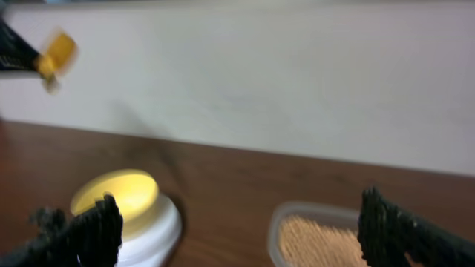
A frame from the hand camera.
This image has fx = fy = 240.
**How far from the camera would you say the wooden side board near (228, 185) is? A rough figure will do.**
Around 51 centimetres

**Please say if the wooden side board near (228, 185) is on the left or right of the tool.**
Left

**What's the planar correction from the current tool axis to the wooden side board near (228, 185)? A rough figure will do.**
2 centimetres left; 24 centimetres down

